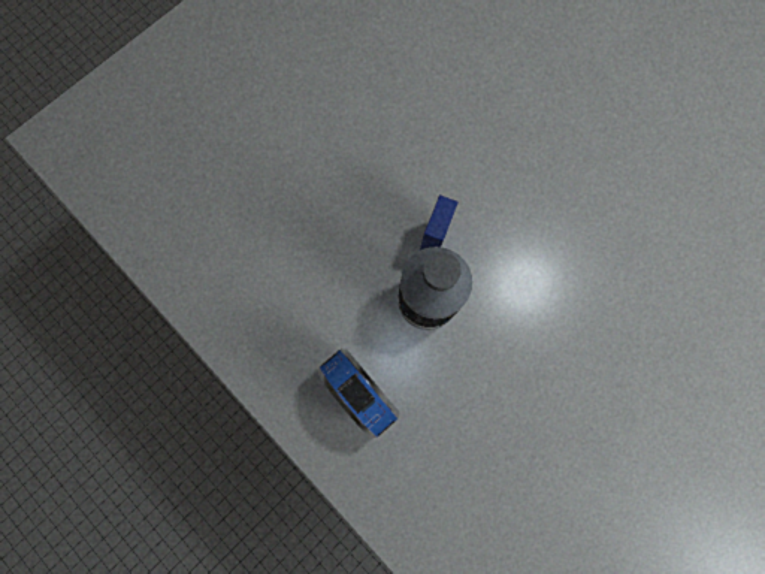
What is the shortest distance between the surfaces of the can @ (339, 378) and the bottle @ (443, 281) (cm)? Approx. 7 centimetres
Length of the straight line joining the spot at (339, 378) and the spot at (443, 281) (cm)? Approx. 13 centimetres
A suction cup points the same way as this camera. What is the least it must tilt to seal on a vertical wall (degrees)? Approx. 78°
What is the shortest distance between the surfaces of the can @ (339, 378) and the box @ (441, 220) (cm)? Approx. 13 centimetres
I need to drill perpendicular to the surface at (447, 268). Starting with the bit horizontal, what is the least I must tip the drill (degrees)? Approx. 90°
